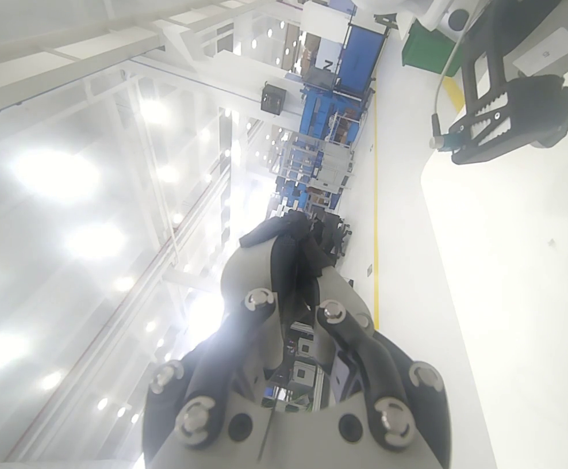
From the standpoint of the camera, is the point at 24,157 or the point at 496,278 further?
the point at 24,157

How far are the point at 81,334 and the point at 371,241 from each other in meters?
11.346

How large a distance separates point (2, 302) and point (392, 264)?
9.791 meters

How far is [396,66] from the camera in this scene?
4.871 metres

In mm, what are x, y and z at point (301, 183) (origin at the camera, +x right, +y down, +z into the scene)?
(557, -1471, 7578)

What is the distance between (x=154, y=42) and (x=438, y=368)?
9.041 meters

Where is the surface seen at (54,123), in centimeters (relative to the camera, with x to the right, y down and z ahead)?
(-560.4, -271.2, 683.9)

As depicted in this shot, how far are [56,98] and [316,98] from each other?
6.308m

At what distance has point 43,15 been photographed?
5461mm

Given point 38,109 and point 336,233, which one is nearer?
point 336,233

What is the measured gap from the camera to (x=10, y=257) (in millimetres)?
6968

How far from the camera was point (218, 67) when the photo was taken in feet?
25.109

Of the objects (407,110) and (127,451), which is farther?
(127,451)

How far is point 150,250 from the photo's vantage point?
11428 millimetres

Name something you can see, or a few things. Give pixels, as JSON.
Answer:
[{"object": "thin black strand", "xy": [266, 433]}]

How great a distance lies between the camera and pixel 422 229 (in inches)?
79.48

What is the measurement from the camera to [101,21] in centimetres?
650.1

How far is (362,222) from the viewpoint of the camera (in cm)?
392.6
